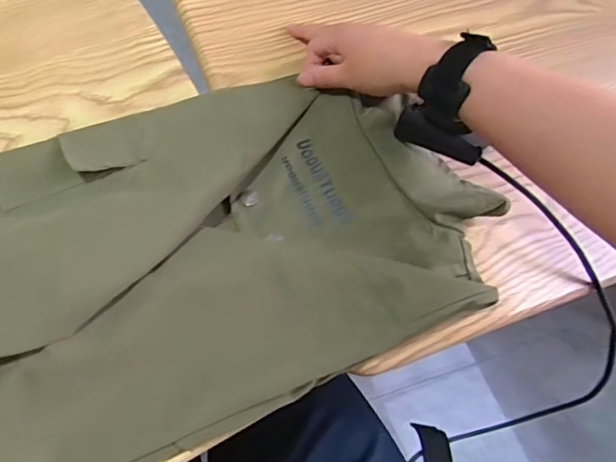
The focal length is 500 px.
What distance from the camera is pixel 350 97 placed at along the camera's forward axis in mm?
461

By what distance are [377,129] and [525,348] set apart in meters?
1.002

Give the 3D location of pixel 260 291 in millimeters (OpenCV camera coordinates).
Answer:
(-37, 42, 369)

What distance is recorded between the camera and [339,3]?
542 mm

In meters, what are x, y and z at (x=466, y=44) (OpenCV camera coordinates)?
(0.110, -0.136, 0.381)

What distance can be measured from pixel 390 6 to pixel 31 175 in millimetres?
418

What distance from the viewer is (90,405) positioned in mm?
315

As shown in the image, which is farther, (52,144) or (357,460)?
(357,460)

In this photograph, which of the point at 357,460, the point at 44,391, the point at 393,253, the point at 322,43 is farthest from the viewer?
the point at 357,460

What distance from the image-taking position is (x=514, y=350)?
1.298 meters

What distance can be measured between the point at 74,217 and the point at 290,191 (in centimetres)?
17.4

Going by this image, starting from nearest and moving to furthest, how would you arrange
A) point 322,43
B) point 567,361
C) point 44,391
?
point 44,391, point 322,43, point 567,361

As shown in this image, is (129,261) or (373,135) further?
(373,135)

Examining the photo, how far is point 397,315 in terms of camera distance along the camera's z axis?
15.21 inches

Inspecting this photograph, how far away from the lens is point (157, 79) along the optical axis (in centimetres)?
44.8

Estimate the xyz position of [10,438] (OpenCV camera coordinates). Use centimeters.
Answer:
(-18.3, 12.8, 29.4)

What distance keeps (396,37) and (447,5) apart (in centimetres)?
20.9

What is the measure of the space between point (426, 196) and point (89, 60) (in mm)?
324

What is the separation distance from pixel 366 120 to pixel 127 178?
0.210 metres

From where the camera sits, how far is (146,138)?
0.379 m

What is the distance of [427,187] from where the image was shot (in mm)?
442

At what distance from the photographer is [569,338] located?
1280 millimetres

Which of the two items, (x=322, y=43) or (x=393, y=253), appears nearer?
(x=393, y=253)
